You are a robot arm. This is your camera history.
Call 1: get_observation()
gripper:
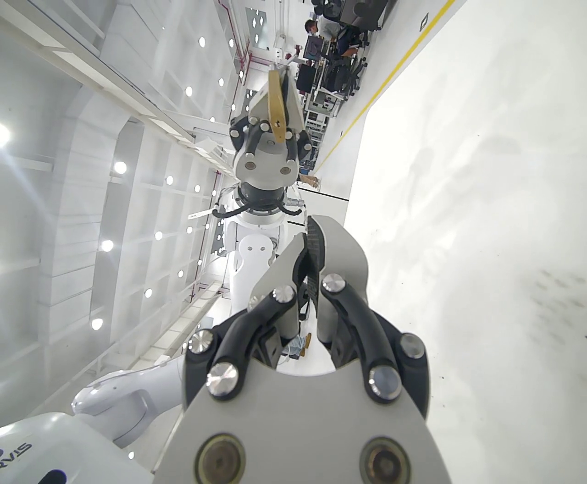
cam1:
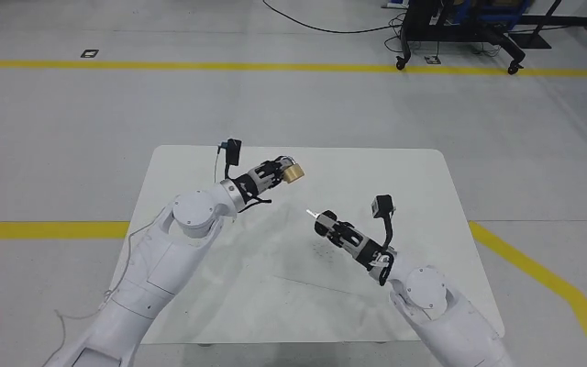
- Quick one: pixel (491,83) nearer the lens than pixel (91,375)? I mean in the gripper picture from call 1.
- yes
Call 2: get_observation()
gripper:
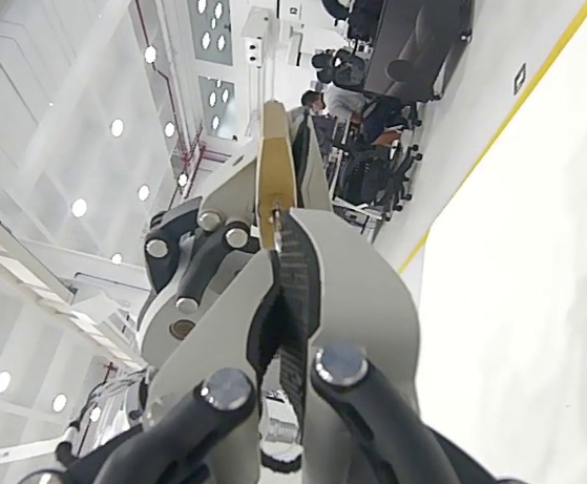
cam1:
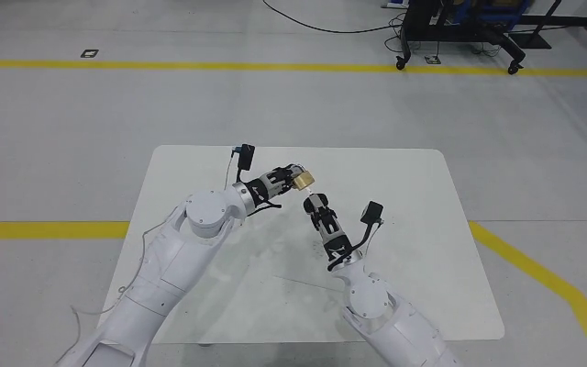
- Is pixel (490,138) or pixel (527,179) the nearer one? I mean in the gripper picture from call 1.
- Checking pixel (490,138) against pixel (527,179), the one with less depth is pixel (527,179).
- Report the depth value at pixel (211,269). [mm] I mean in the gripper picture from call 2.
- The z-distance from the camera to pixel (211,269) is 231mm.
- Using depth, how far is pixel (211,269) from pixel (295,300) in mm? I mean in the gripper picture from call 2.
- The straight-line distance between pixel (211,269) and pixel (295,300) is 109mm.
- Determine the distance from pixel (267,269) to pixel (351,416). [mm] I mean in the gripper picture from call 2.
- The vector from pixel (267,269) to pixel (351,416) has a length of 59mm.
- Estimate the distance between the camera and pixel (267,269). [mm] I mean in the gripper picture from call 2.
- Pixel (267,269) is at a depth of 145mm.
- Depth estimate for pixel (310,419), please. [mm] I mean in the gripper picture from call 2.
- Seen from the camera, pixel (310,419) lies at a depth of 107mm.
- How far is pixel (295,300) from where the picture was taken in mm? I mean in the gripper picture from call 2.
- The distance between the camera and pixel (295,300) comes out to 128mm.
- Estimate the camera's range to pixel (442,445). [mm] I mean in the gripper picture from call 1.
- Pixel (442,445) is at a depth of 195mm.
